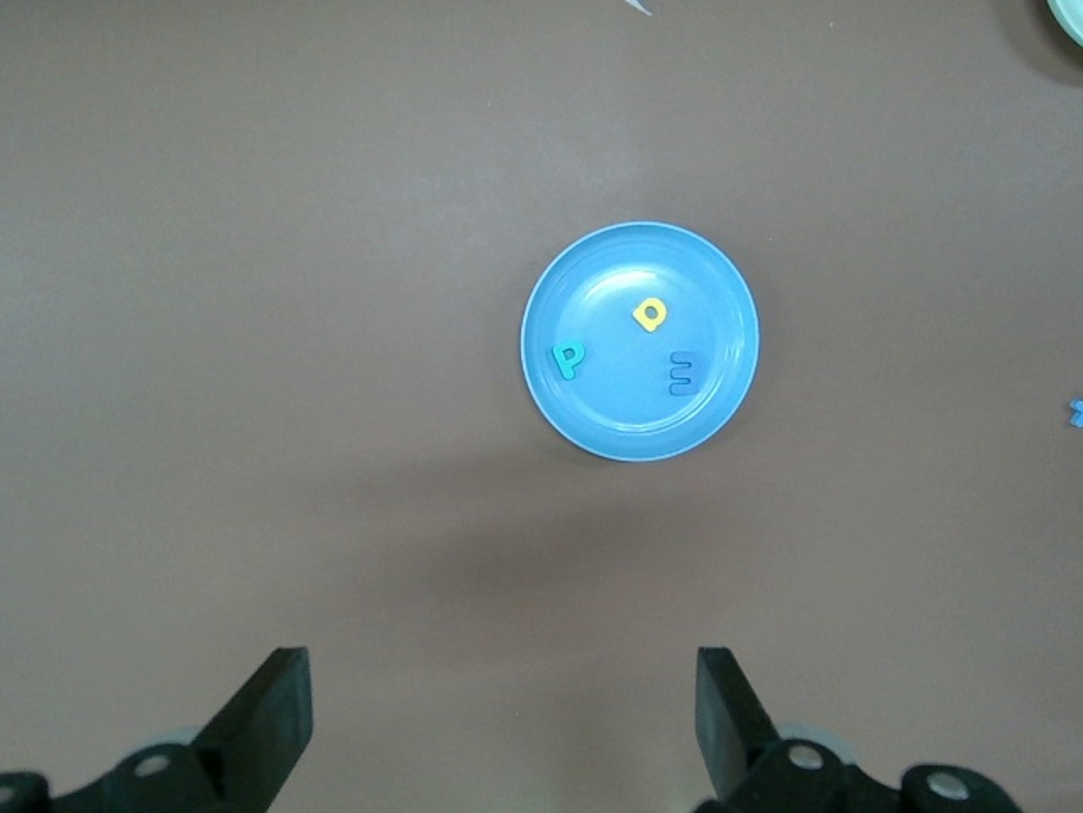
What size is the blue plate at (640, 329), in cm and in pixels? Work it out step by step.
Physical size: about 19.6 cm
Opposite edges: (639, 222), (639, 459)
Size in pixels = 459 - 222 = 237 px
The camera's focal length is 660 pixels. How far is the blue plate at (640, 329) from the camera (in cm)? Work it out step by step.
Distance from the camera = focal length * physical size / size in pixels = 660 * 19.6 / 237 = 54.6 cm
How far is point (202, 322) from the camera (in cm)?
54.8
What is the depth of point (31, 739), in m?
0.601
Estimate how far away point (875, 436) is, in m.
0.587
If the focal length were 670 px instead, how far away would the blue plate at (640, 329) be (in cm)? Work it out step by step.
Distance from the camera = focal length * physical size / size in pixels = 670 * 19.6 / 237 = 55.4 cm
